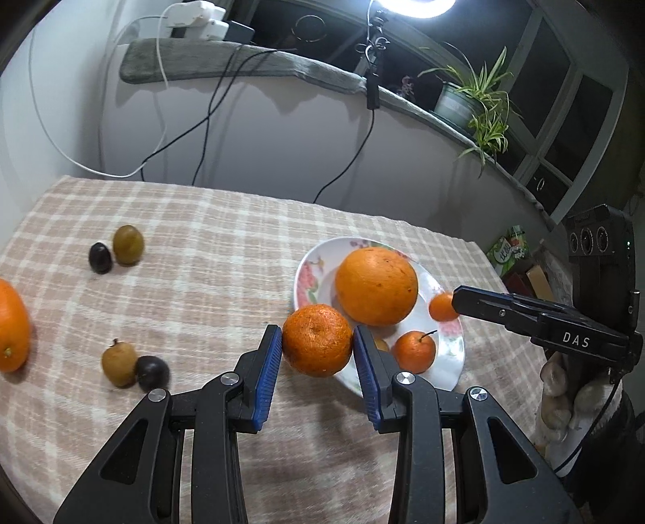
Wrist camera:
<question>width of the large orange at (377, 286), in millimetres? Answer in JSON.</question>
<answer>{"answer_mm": 71}</answer>
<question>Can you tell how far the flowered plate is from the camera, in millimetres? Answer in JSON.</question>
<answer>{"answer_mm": 221}</answer>
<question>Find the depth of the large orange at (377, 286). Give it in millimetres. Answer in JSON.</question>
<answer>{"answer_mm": 187}</answer>
